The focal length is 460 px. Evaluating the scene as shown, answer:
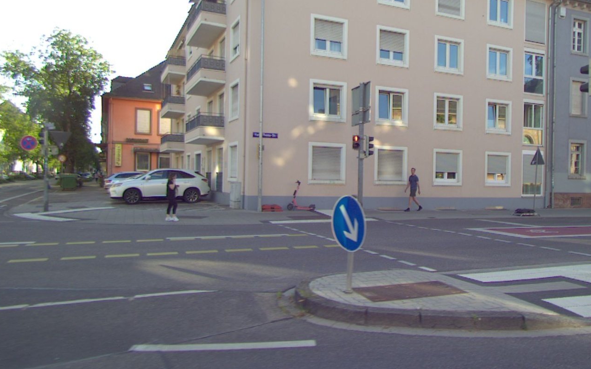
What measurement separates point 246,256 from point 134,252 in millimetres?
2120

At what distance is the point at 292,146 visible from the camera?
63.5 feet

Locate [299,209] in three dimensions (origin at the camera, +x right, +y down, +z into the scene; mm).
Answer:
(187, 957, 18555)

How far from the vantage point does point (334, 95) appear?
20440mm

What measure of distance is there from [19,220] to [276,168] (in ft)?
29.5

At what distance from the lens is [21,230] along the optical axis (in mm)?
12175

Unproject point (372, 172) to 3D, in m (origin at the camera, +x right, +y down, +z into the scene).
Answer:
(3.57, -0.53, 20.63)

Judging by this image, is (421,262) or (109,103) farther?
(109,103)

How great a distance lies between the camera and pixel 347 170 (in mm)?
20222

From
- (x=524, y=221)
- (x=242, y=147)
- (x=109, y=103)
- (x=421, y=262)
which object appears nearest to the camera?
(x=421, y=262)

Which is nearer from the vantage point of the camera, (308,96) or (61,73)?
(308,96)

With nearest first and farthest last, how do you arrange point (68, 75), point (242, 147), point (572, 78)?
point (242, 147) < point (572, 78) < point (68, 75)

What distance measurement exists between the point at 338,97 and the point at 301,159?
3187 millimetres

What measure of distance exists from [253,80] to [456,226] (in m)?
10.0

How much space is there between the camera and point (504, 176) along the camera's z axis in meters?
23.2

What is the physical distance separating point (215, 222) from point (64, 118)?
3450cm

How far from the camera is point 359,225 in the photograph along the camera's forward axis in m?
4.59

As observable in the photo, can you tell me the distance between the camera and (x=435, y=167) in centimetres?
2185

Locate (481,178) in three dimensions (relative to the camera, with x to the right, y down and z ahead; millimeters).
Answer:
(9564, -287, 22639)

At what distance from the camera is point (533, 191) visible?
940 inches

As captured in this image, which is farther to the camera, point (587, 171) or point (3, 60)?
point (3, 60)

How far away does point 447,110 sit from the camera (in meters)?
23.9

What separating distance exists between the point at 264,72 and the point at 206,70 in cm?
456
